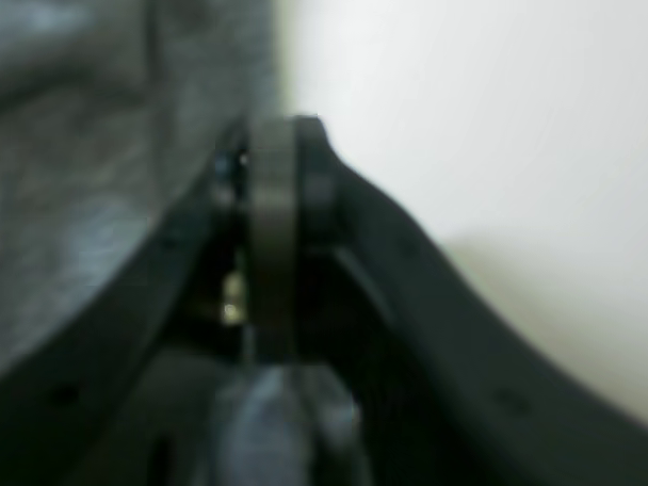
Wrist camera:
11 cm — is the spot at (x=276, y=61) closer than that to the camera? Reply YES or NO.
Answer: NO
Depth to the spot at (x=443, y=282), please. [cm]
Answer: roughly 7.7 cm
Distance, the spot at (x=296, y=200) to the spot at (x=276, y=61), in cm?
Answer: roughly 8.1 cm
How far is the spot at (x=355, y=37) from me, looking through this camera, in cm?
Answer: roughly 15.1 cm
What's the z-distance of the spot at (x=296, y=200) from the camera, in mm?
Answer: roughly 91 mm
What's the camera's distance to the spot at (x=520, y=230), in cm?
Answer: roughly 13.9 cm
